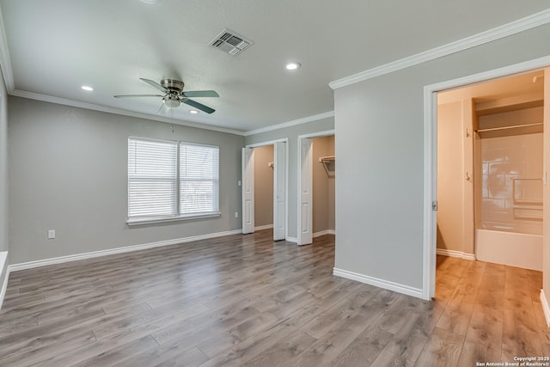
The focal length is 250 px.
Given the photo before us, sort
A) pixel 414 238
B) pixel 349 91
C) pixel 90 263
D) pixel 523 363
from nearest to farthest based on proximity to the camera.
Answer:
pixel 523 363 < pixel 414 238 < pixel 349 91 < pixel 90 263

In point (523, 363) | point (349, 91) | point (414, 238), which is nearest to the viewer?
point (523, 363)

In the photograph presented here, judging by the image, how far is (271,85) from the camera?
11.3 feet

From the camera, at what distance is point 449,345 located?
6.16ft

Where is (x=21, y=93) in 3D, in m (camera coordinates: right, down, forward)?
(-3.70, -1.32, 3.65)

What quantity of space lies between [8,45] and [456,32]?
165 inches

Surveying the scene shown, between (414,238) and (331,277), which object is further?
(331,277)

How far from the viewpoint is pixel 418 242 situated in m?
2.64

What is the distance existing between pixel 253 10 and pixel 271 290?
9.02 ft

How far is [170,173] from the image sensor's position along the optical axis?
5254 millimetres

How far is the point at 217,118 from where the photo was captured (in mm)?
5156

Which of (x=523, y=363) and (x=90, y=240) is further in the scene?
(x=90, y=240)

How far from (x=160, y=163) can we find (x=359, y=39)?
4.28 meters

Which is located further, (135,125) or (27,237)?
(135,125)

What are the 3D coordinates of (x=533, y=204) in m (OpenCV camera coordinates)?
(4.16, 0.35, 4.03)

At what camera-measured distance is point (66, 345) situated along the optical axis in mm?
1904

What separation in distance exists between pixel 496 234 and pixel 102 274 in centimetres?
582

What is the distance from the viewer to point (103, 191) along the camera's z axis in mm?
4406

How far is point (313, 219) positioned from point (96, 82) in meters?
4.71

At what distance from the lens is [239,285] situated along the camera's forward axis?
119 inches

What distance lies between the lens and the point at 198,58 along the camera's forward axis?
8.78 feet

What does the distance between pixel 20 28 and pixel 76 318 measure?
2604 mm

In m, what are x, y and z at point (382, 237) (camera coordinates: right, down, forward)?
(1.25, 0.63, 2.90)
